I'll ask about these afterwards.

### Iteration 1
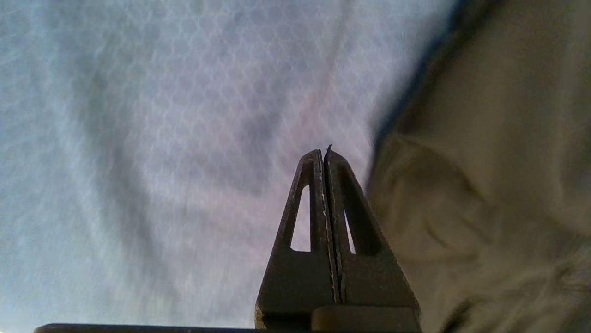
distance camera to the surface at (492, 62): 150 millimeters
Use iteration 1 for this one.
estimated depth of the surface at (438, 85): 158 millimeters

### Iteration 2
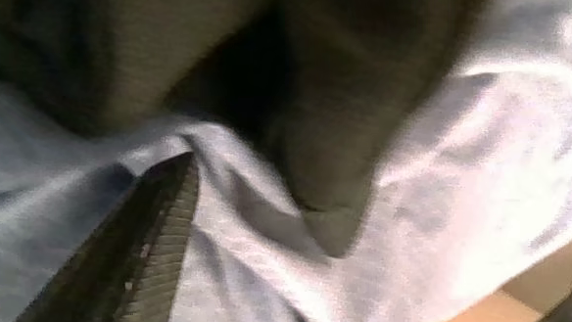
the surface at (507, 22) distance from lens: 244 millimeters
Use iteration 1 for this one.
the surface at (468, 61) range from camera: 151 millimeters
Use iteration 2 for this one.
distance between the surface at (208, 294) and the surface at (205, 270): 9 millimeters
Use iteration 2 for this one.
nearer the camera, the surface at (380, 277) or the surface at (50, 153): the surface at (50, 153)
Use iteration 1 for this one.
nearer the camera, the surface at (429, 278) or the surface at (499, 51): the surface at (499, 51)
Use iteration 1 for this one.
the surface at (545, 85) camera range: 159 millimeters
